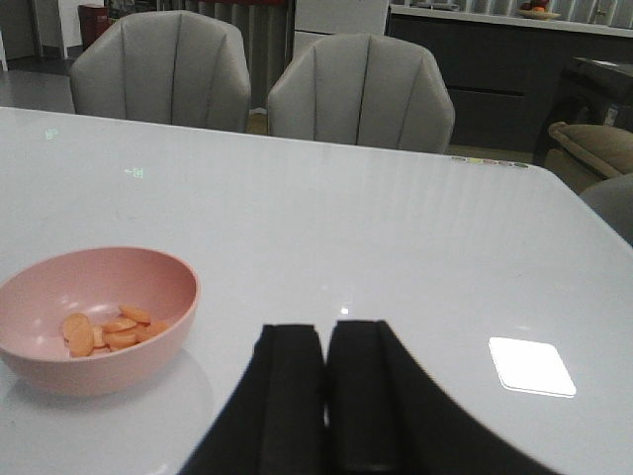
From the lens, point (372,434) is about 8.4 centimetres away.
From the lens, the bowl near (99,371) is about 28.1 centimetres away.
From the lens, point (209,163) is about 75.6 centimetres away.
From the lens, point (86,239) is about 51.3 centimetres away.
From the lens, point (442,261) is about 54.1 centimetres away.
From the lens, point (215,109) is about 133.7 centimetres away.
